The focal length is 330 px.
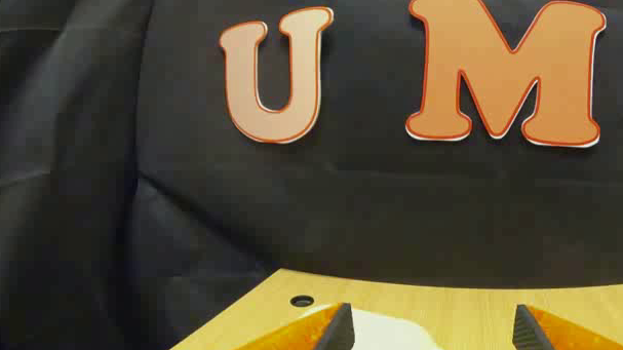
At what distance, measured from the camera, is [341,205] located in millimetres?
636

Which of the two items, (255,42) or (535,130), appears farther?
(255,42)

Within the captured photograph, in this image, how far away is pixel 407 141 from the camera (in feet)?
1.767

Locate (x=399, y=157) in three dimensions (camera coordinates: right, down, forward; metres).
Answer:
(0.152, -0.035, 0.554)

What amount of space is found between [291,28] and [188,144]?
14.32 inches

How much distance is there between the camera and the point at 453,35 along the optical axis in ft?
1.470

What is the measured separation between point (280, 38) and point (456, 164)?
1.391 feet

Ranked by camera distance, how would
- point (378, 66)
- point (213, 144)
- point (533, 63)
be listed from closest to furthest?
point (533, 63) → point (378, 66) → point (213, 144)

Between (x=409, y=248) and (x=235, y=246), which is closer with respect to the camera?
(x=409, y=248)

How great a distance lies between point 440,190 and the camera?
21.32 inches

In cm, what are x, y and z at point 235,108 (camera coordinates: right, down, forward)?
(-16.3, -14.9, 65.3)

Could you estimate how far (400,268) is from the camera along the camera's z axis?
0.640 m

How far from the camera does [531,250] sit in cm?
50.2

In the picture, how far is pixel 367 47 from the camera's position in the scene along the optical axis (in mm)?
520

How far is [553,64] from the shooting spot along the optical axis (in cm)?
38.7

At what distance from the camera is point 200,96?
0.682 metres

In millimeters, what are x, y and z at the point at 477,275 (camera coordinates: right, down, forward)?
(323, 239, 575)

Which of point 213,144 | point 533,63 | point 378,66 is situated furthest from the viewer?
point 213,144

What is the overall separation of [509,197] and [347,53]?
40.9 cm

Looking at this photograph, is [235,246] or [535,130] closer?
[535,130]

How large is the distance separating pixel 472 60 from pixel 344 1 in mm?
259

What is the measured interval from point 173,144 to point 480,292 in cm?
78.6

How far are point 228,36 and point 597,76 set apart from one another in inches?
27.80
